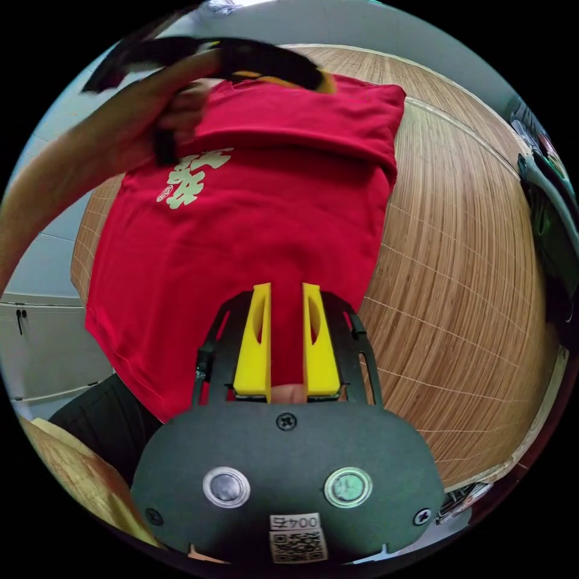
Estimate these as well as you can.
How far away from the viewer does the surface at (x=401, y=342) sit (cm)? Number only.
14.0
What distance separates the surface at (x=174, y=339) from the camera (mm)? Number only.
167
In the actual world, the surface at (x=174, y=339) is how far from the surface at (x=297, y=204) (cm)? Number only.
20.3
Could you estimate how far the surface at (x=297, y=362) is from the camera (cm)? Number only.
14.8
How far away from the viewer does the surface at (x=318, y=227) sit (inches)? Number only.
6.0
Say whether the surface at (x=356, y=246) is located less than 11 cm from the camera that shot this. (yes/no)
No
